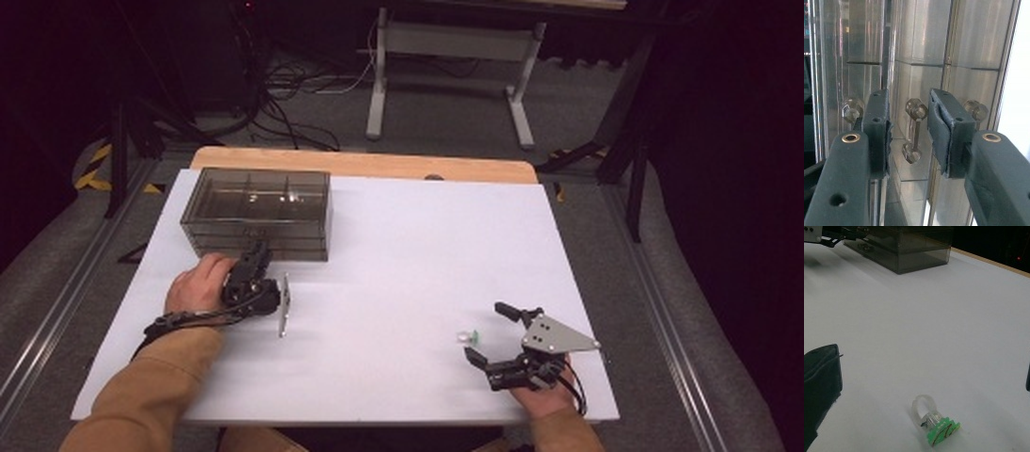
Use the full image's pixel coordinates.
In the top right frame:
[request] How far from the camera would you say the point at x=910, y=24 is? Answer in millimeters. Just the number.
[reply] 102
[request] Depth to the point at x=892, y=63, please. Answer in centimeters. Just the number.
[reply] 10.5
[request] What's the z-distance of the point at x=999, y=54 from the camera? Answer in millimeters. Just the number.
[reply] 119
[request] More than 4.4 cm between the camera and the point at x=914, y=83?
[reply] Yes.
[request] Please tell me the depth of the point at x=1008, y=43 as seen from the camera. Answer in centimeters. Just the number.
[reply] 11.8
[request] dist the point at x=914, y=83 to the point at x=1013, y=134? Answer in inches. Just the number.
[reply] 2.5
